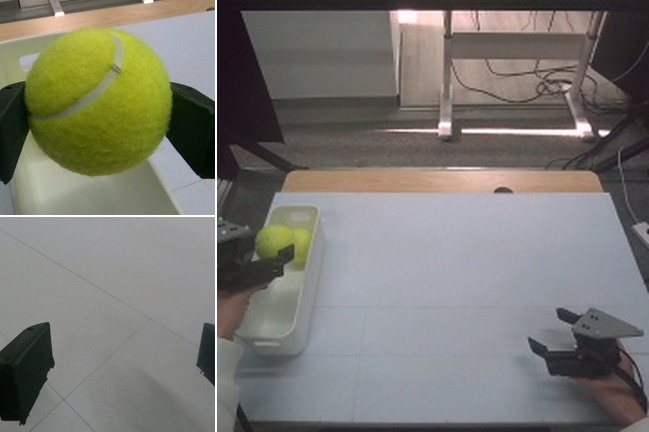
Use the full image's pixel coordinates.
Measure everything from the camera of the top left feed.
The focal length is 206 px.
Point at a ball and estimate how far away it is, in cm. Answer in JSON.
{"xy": [98, 100], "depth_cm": 7.7}
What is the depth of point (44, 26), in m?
0.424
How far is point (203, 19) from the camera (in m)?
0.424
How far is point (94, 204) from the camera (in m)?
0.206
